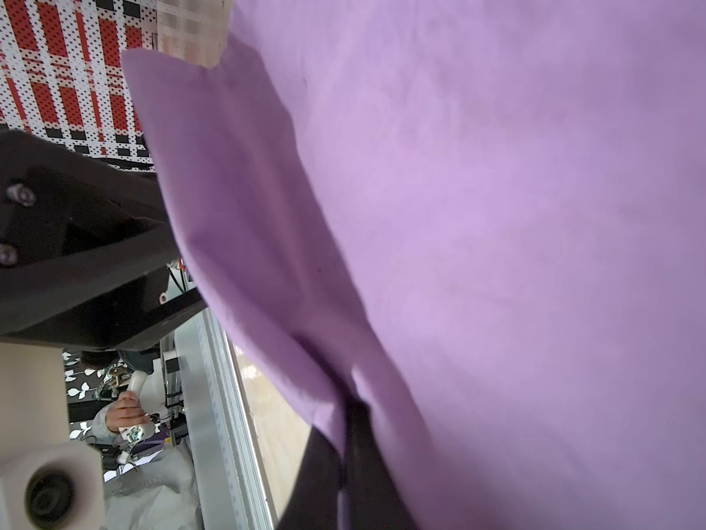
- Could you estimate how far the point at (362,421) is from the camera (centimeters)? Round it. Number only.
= 8
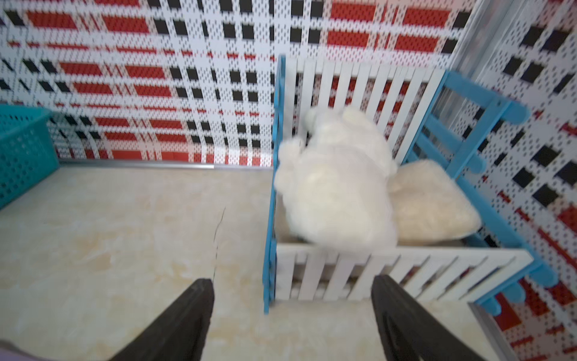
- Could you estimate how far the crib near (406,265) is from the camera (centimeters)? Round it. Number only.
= 23
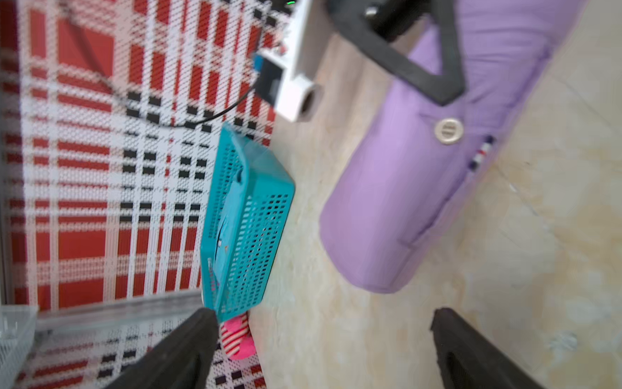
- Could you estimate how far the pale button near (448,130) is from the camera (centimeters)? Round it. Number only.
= 14
